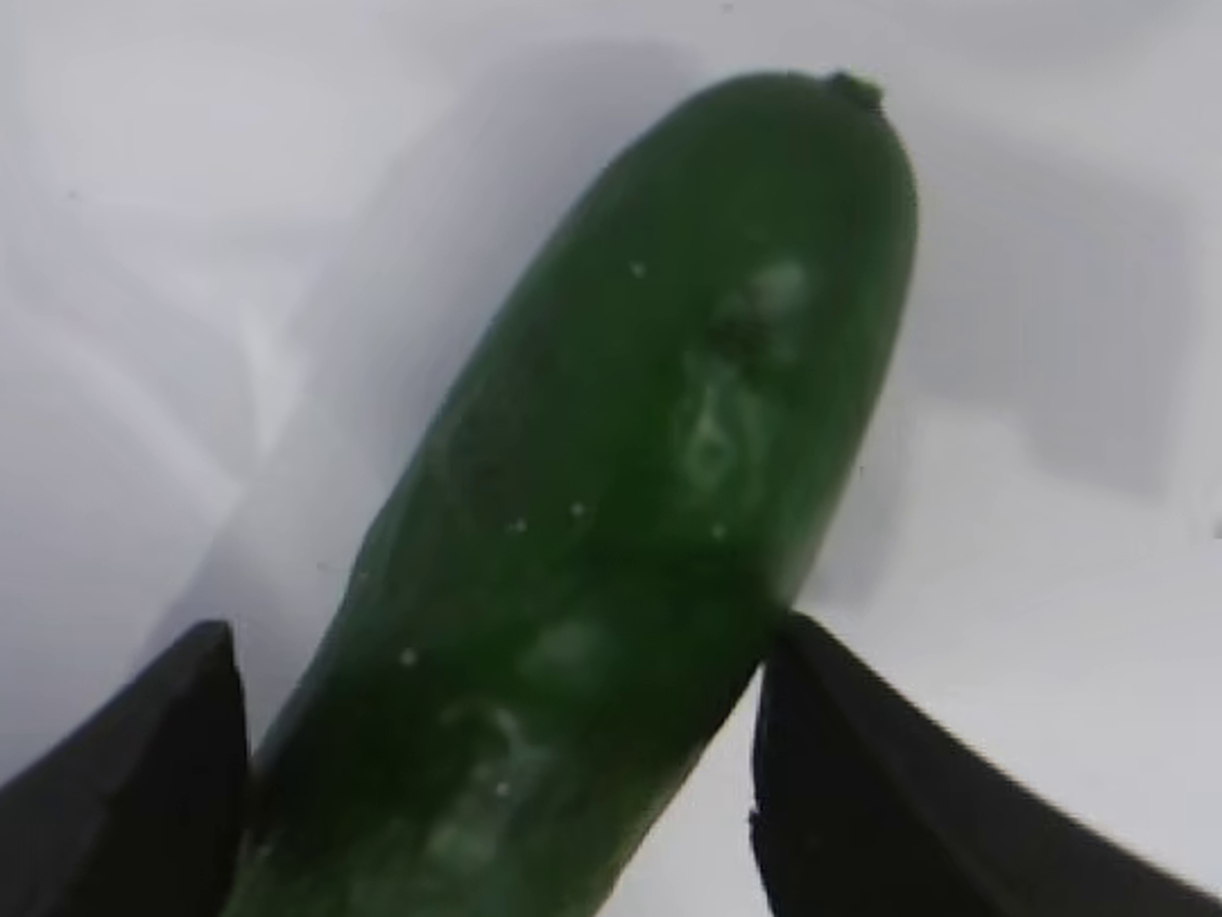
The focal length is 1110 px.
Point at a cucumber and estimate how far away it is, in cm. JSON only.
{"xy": [612, 573], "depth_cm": 9.3}
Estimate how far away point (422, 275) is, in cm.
13.2
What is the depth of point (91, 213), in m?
0.147
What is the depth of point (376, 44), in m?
0.124
